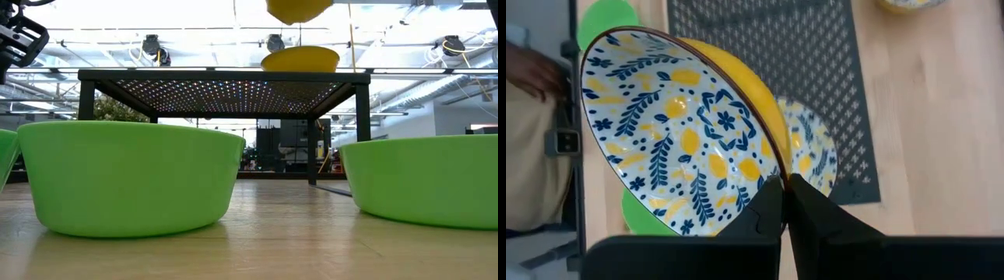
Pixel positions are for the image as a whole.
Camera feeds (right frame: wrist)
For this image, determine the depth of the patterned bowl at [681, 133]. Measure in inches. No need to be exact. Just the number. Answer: 6
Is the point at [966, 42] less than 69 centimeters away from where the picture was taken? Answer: Yes
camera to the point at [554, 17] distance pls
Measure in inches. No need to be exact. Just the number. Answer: 21
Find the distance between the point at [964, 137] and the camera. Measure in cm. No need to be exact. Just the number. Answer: 36
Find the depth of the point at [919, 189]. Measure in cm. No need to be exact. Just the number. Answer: 37
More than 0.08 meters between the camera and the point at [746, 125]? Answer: Yes
